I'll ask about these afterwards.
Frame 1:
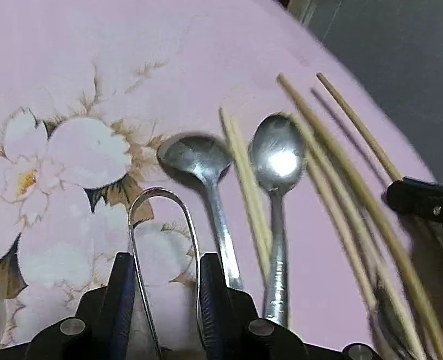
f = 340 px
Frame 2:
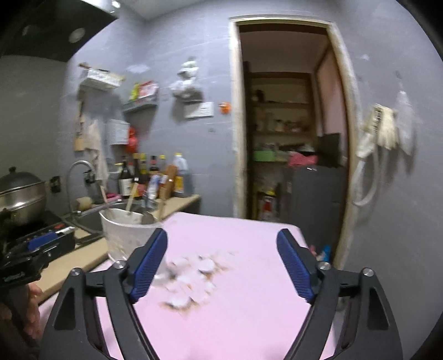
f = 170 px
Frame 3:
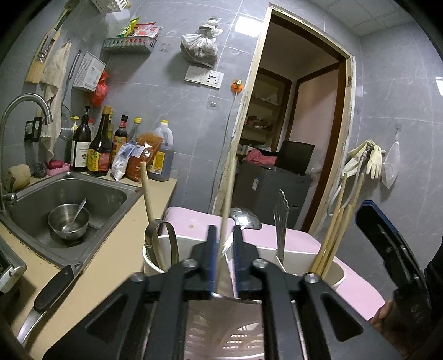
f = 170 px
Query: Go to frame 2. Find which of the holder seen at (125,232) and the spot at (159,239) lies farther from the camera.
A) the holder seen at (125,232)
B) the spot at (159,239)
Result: A
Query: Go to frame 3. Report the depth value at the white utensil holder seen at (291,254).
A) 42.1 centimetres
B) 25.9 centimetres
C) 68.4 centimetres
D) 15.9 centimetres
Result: D
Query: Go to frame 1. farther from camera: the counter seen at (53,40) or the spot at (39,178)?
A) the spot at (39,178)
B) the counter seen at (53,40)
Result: B
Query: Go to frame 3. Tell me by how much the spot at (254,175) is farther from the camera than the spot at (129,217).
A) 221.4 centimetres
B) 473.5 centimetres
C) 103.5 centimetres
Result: C
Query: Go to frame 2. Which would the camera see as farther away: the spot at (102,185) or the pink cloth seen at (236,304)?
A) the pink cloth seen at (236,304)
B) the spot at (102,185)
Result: B
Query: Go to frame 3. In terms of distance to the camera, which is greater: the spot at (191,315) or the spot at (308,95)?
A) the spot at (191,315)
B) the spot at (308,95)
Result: B
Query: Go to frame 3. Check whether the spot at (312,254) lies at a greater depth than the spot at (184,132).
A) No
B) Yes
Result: A
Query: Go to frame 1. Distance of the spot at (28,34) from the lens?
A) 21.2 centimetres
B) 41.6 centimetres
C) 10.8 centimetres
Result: A
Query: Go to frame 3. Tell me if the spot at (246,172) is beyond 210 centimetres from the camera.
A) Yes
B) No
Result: B
